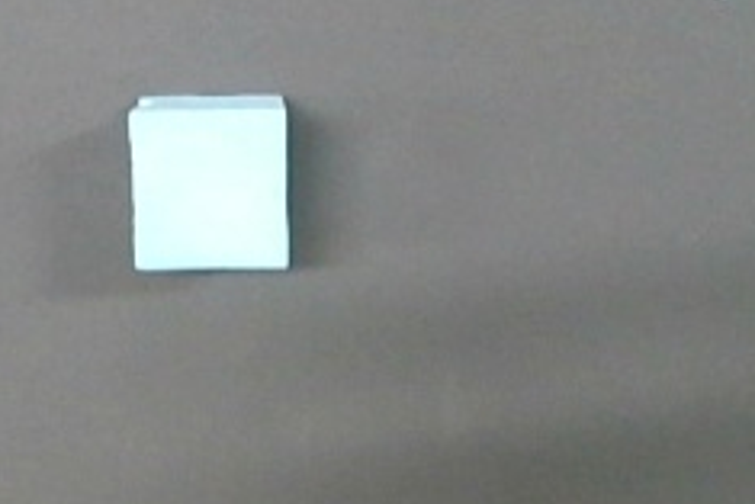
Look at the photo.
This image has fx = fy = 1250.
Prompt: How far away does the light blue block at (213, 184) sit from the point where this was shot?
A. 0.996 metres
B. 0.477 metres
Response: B

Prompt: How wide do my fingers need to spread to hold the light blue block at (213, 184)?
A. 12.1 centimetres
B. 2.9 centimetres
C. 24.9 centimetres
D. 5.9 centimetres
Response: D

